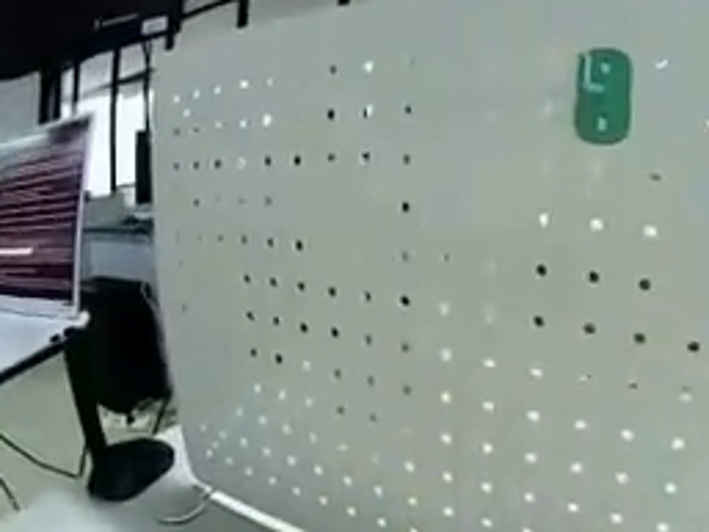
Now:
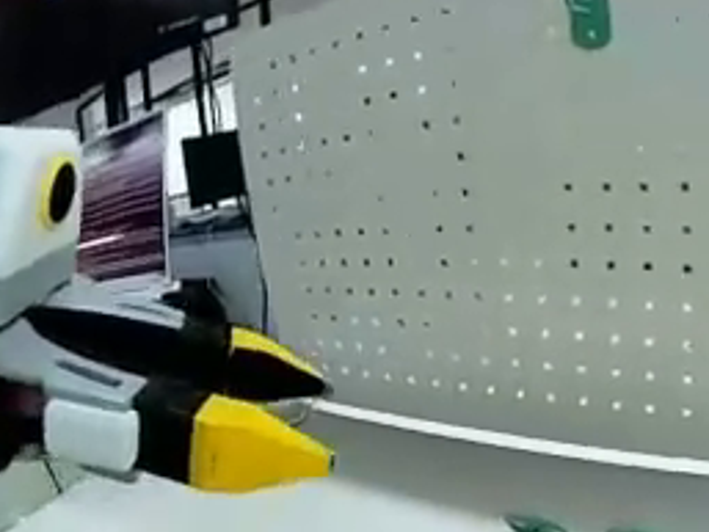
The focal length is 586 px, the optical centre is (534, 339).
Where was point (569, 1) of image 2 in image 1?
[582, 73]
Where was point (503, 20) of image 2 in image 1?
[486, 81]
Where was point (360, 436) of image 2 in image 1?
out of view
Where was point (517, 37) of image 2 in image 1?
[501, 106]
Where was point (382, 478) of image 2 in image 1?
out of view
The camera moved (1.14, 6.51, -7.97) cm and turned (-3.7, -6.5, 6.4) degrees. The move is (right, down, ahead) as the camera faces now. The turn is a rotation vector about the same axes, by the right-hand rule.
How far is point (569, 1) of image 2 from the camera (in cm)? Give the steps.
Same point in image 1: (582, 73)
Lens distortion: too large to triangulate
Estimated depth ~ 31.6 cm
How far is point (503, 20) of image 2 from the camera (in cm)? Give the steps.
Same point in image 1: (486, 81)
Lens distortion: too large to triangulate
Estimated depth ~ 33.7 cm
